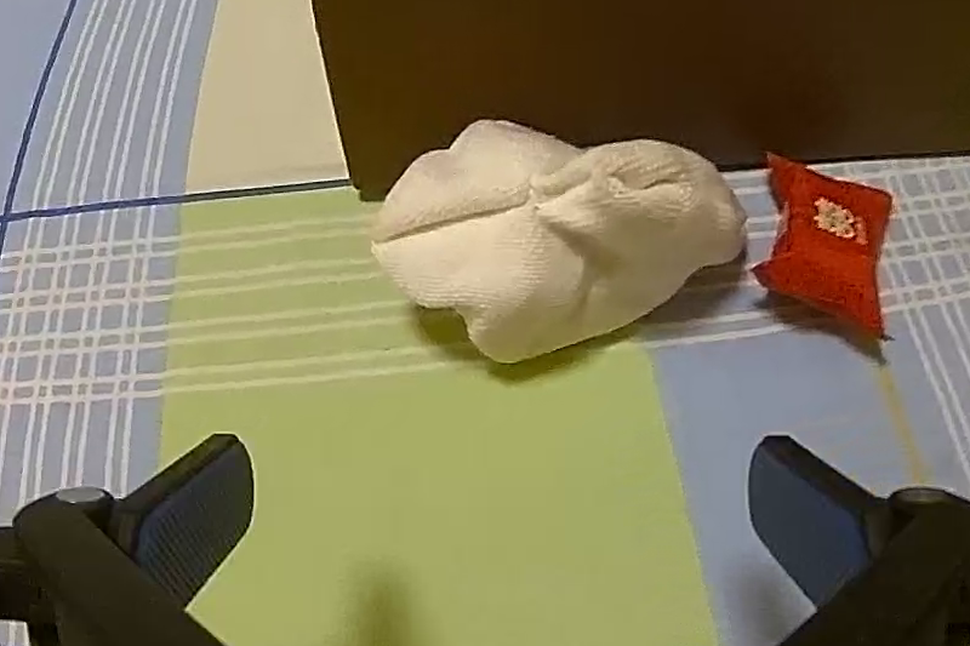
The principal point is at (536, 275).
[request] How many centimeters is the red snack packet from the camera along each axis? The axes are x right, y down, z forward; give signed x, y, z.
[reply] (9.6, 0.4, 25.9)
